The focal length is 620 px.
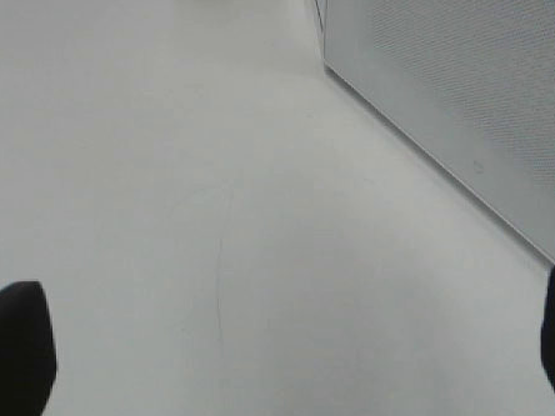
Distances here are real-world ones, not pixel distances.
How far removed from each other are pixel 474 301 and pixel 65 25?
46.2cm

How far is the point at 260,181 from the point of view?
0.466m

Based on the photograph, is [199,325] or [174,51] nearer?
[199,325]

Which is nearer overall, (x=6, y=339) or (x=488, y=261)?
(x=6, y=339)

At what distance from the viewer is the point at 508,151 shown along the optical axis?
398 millimetres

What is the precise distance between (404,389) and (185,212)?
191 millimetres

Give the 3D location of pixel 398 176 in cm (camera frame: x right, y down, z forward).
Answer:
(9.1, -2.4, 46.4)

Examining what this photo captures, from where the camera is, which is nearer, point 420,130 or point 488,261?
point 488,261

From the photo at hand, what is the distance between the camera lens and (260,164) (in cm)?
47.8

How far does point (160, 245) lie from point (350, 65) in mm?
219

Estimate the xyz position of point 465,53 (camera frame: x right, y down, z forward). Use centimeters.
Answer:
(12.1, -10.0, 38.8)

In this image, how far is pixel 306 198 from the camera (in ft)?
1.492

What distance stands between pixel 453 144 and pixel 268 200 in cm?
14.1

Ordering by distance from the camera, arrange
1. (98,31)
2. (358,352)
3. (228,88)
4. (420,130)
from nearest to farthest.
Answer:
(358,352), (420,130), (228,88), (98,31)

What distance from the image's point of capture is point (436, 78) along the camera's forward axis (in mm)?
424

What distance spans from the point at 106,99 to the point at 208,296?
222 mm

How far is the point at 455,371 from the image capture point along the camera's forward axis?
0.370m

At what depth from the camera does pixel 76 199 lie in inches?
18.22

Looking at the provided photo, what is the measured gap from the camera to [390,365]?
374 mm

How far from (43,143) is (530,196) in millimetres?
370

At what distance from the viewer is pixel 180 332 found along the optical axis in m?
0.392

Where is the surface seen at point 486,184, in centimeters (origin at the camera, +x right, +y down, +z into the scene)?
(14.7, -1.7, 43.2)

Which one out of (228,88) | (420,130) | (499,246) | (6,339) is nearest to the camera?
(6,339)
